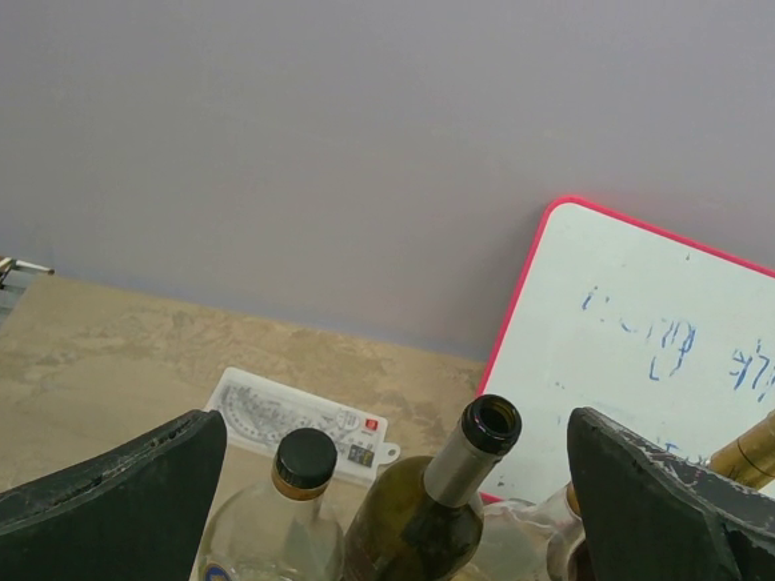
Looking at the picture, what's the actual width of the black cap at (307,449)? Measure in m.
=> 0.027 metres
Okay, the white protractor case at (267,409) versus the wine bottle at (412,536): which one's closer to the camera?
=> The wine bottle
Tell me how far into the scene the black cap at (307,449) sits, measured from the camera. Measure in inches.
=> 10.6 inches
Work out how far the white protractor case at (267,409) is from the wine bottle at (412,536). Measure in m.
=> 0.290 metres
